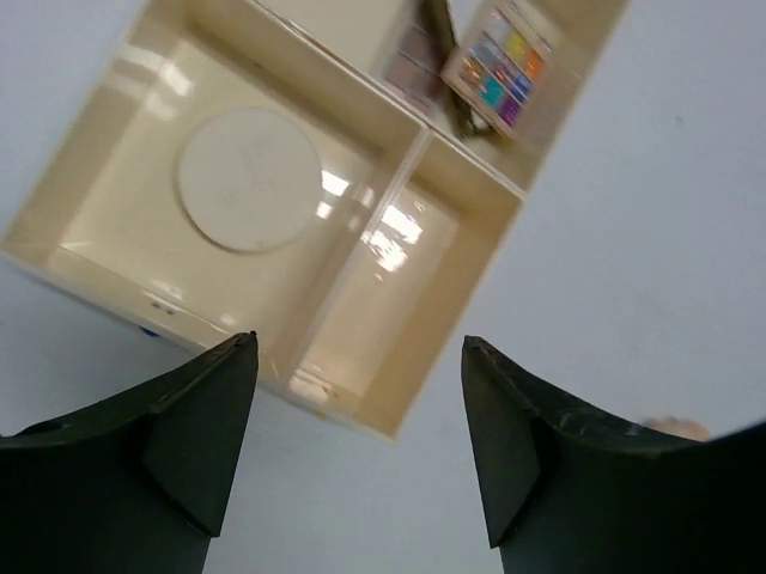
Question: With the origin at the cream round compact and x increasing to the right in the image, is the multicolour palette's x coordinate negative or positive?
Answer: positive

Question: Viewed from the camera, which direction does the multicolour palette move if it trades places with the cream round compact: left or right?
Answer: left

Question: Tearing strips off a print of this image starting at its bottom, which of the multicolour palette or the cream round compact is torn away first?
Answer: the cream round compact

Question: If fog creeps into the image from the top edge, which of the multicolour palette or the cream round compact is swallowed first?
Answer: the multicolour palette

